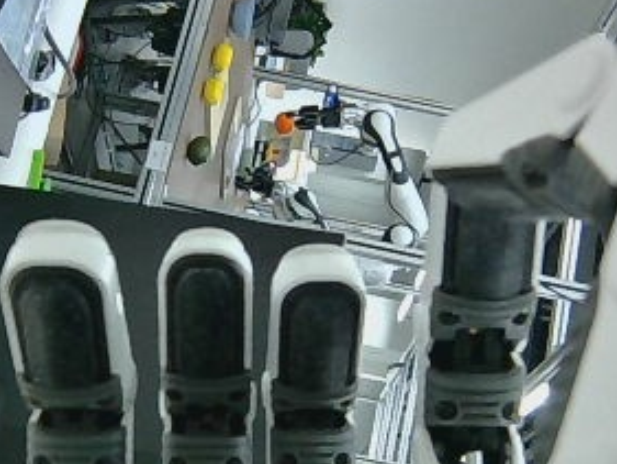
The distance between the lens and the point at column 238, row 264 is 20 cm.
The point at column 293, row 456 is at a depth of 20 cm.
Between the point at column 332, row 383 and the point at column 51, row 282, the one closer to the camera is the point at column 51, row 282.
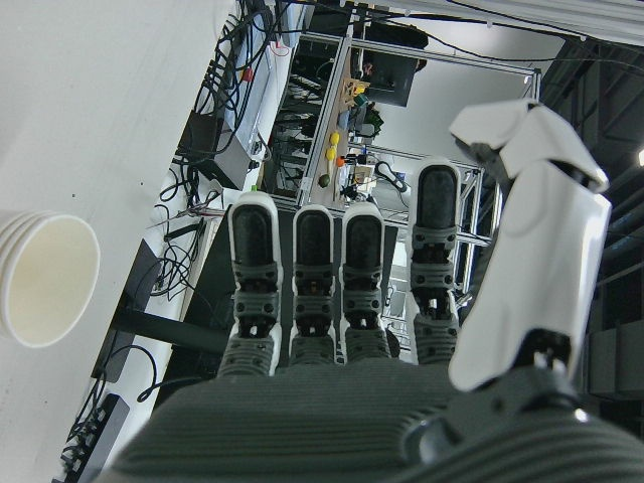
The distance between the lens and the point at column 204, row 176 is 101 cm.
The point at column 265, row 326 is at a depth of 19 cm.
Between the point at column 493, row 419 and the point at column 112, row 449, the one closer to the camera is the point at column 493, row 419.
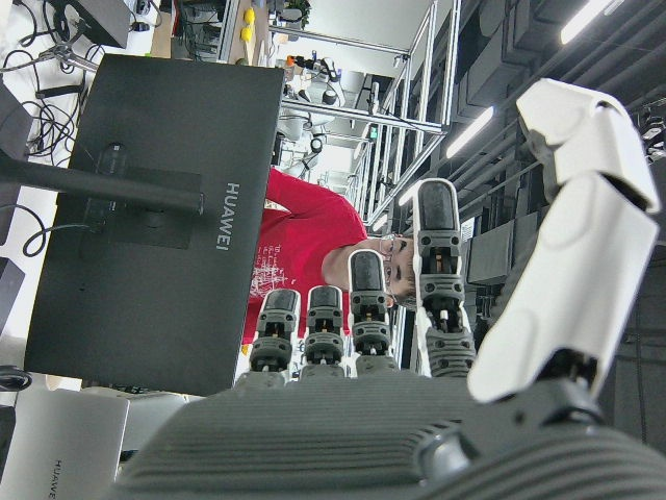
The distance between the lens and the point at column 75, row 226 is 71 cm.
The point at column 53, row 171 is at a depth of 66 cm.
Between the point at column 197, row 339 and the point at column 10, row 397, the one closer to the camera is the point at column 197, row 339.
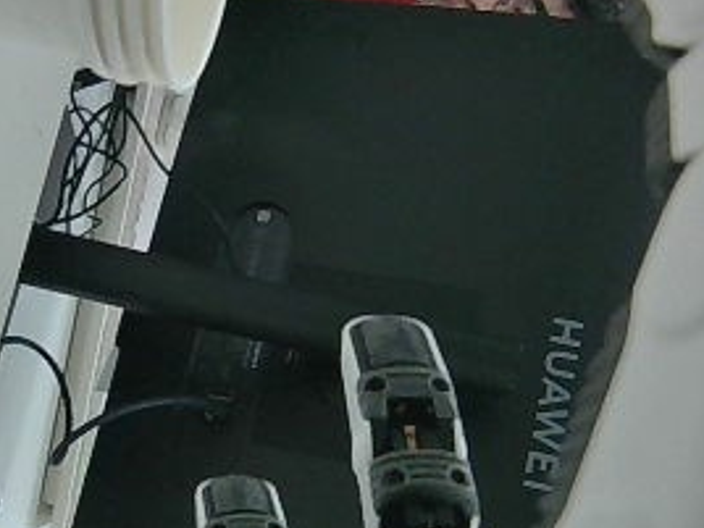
The distance between the lens and the point at column 245, row 384 is 75 cm.
The point at column 130, row 38 is at a depth of 27 cm.
Between the point at column 660, row 256 and the point at column 14, row 211, the one closer to the camera is the point at column 660, row 256.
